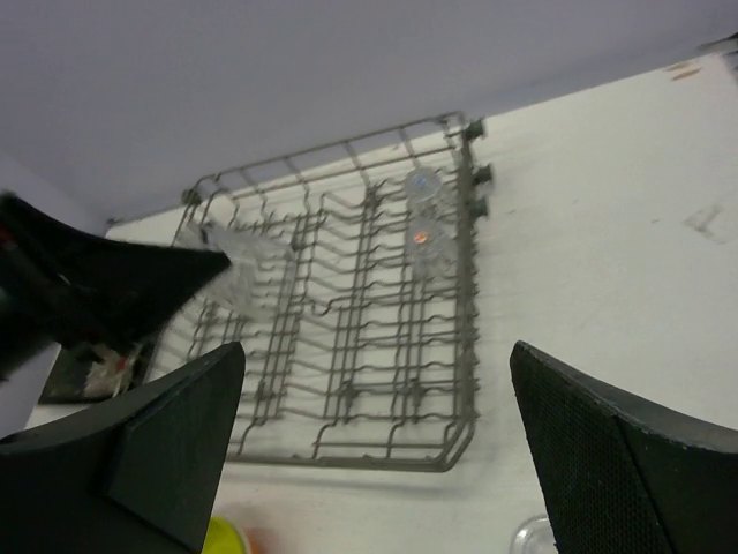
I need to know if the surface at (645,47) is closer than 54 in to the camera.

Yes

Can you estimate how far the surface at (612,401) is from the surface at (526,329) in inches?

16.6

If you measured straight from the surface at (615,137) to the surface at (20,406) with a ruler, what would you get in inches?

40.4

